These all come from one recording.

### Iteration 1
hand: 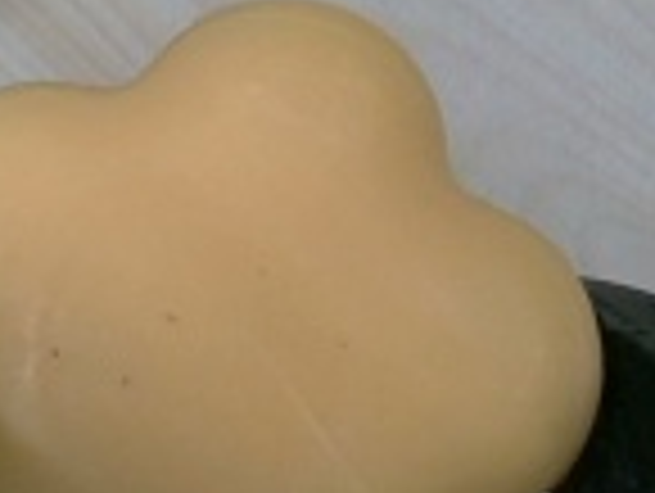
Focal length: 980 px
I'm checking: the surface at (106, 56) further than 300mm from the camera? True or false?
false

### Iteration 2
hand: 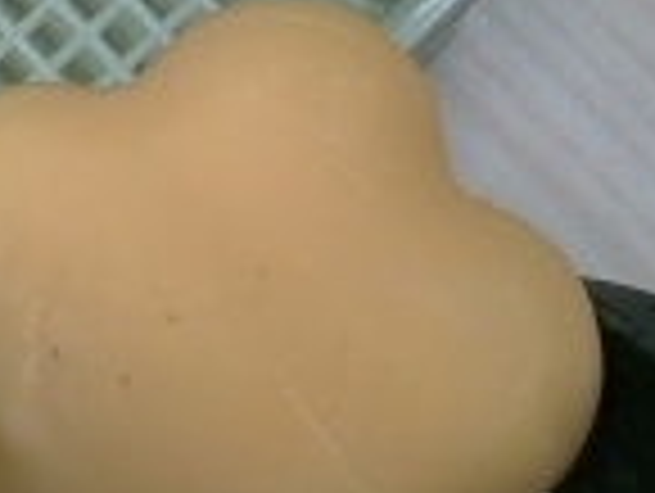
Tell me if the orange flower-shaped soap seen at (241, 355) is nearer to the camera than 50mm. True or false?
false
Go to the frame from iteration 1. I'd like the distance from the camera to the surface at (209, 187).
The camera is 72mm from the surface at (209, 187).

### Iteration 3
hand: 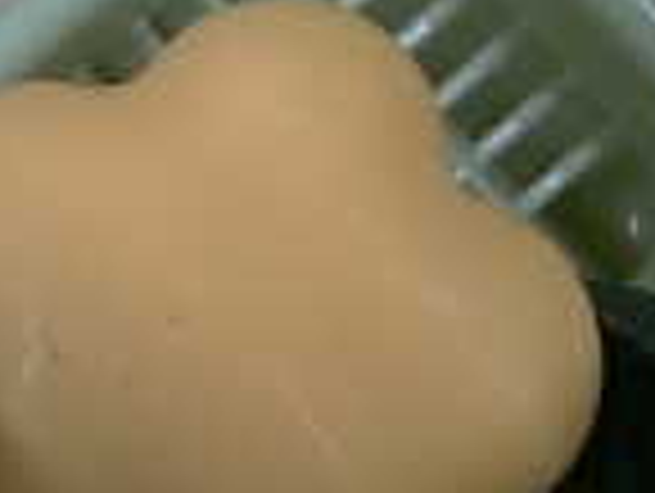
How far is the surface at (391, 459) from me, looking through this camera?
Roughly 72mm.
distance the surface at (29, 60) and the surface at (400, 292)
Around 62mm.
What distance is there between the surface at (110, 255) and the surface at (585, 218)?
I'd say 89mm.
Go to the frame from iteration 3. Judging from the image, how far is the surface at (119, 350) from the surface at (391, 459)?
21mm
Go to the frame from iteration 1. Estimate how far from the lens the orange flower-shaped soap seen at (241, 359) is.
Maybe 72mm.
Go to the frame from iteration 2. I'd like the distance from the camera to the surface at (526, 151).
Its depth is about 197mm.
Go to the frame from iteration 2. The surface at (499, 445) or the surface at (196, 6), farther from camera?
the surface at (196, 6)
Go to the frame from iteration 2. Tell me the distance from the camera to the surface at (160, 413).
That's 70mm.
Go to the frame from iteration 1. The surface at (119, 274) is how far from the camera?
About 71mm from the camera.
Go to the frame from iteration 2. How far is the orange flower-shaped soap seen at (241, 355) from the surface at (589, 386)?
Approximately 28mm.
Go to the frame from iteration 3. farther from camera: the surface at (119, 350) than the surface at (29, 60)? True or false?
false
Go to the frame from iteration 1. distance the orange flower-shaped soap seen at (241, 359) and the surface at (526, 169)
It comes to 132mm.
